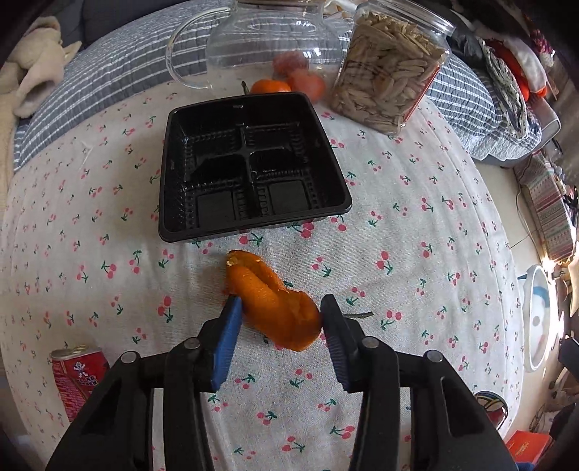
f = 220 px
Seen from the camera, the empty black plastic tray at [250, 167] lies at a depth of one hundred thirty-three millimetres.
The empty black plastic tray at [250, 167] and the spot at pixel [135, 163] are one hundred twenty-one millimetres apart.
In camera coordinates, the spot at pixel [204, 329] has a depth of eighty-six millimetres.
Relative to the camera, the orange peel at [271, 301] sits at a depth of one hundred seventeen millimetres.
Looking through the camera, the spot at pixel [411, 116] is about two hundred eleven millimetres away.
